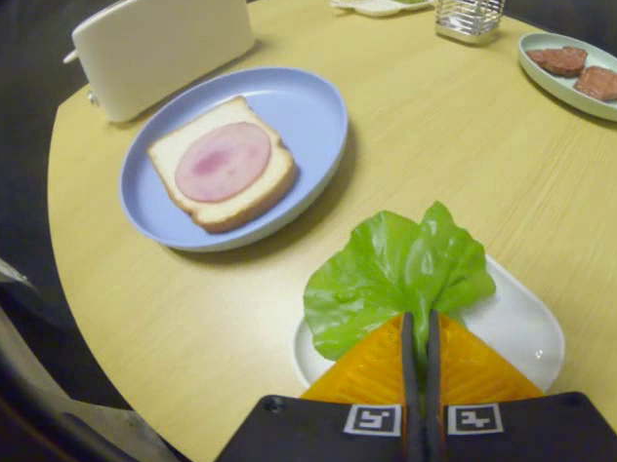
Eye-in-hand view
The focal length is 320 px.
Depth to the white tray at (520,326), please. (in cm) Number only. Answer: 15.2
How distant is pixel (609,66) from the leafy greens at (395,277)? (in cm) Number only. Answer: 47.2
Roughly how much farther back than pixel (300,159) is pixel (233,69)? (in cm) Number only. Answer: 11.9
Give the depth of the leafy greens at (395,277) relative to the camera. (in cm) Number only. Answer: 15.3
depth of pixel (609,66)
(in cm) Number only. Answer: 23.8
